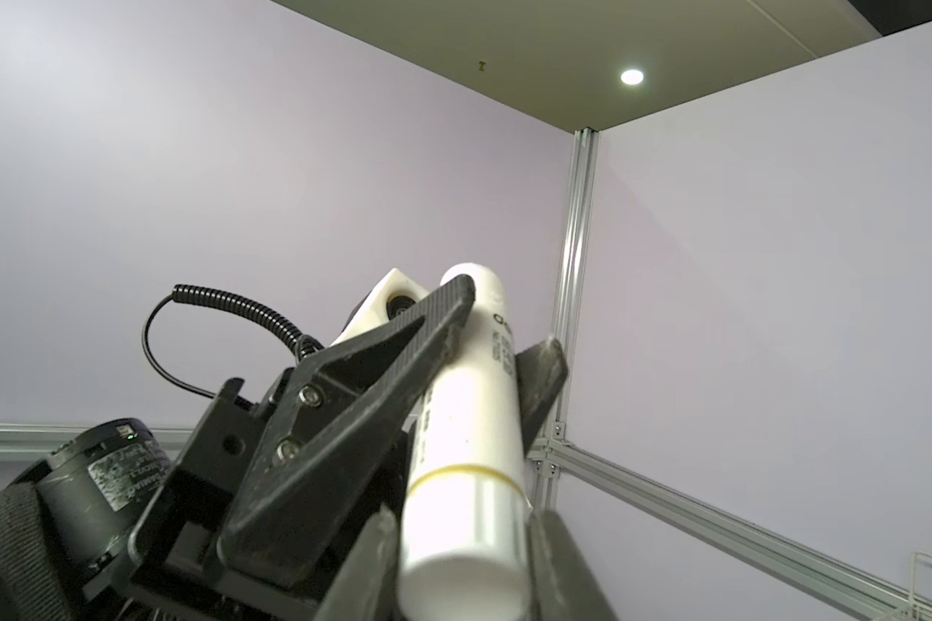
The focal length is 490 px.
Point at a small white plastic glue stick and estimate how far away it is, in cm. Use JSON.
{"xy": [465, 570], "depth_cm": 8.0}
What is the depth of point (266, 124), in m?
0.65
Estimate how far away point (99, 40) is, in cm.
55.9
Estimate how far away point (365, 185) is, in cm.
71.9
